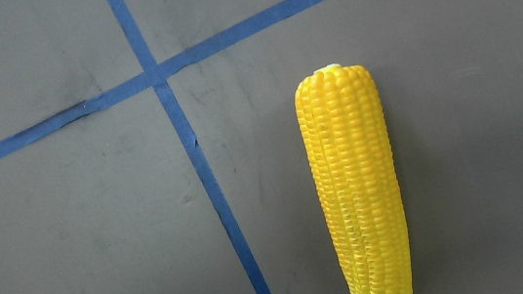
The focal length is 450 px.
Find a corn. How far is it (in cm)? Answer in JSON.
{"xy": [337, 100], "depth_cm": 24.6}
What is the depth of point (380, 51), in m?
0.29
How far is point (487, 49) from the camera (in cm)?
28.2
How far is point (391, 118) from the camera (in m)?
0.29
